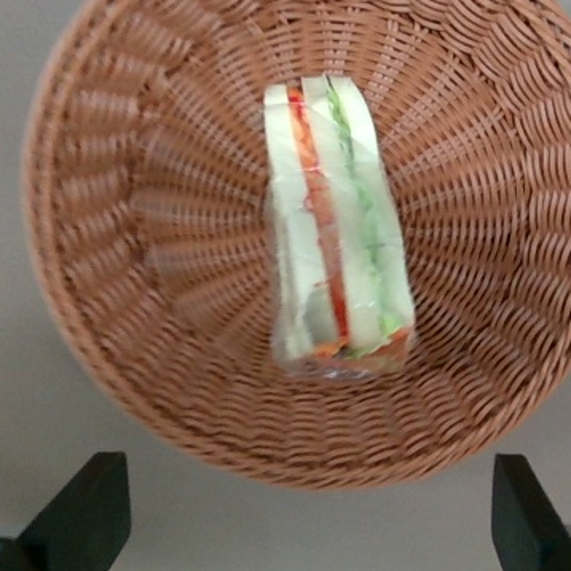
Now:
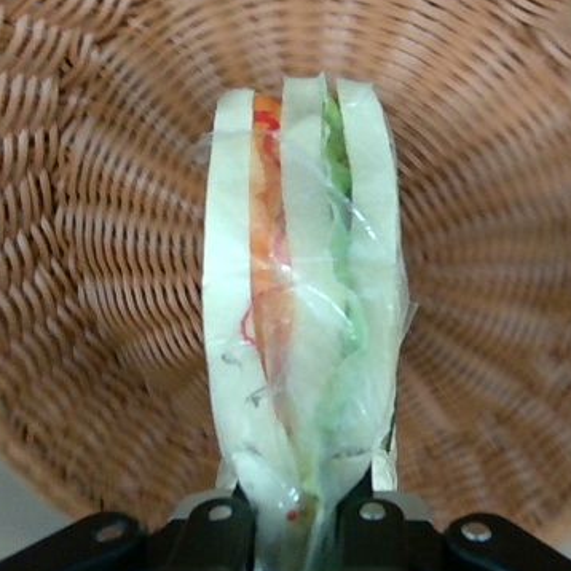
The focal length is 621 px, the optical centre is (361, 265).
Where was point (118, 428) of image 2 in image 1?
[175, 359]
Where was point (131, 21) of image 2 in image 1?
[191, 58]
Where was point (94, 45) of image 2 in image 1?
[164, 75]
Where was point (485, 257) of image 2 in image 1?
[447, 222]
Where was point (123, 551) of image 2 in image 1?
on the gripper
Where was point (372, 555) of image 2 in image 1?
on the gripper
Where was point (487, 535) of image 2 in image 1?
on the gripper
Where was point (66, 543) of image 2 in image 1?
on the gripper
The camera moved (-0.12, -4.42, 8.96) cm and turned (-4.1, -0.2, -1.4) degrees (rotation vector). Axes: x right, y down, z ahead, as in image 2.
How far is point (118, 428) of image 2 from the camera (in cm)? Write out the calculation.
Same point in image 1: (175, 359)
Lens distortion: small
Without the rotation = (175, 359) rotated by (4.1, 0.2, 1.4) degrees = (177, 309)
Shift in y = 309 − 428 = -119 px
Pixels from centre = 309 − 265 = 44 px
Depth = (focal length × move down − pixels from centre × move ahead) / shift = (621 × (-4.42) − 44 × 8.96) / (-119) = (-2744.82 − 394.24) / (-119) = -3139.06 / (-119) = 26.4 cm
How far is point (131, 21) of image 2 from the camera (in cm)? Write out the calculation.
Same point in image 1: (191, 58)
Lens distortion: small
Without the rotation = (191, 58) rotated by (4.1, 0.2, 1.4) degrees = (195, 3)
Shift in x = 195 − 131 = 64 px
Pixels from centre = 195 − 361 = -166 px
Depth = (focal length × move right − pixels from centre × move ahead) / shift = (621 × (-0.12) − (-166) × 8.96) / 64 = (-74.52 − (-1487.36)) / 64 = 1412.84 / 64 = 22.1 cm
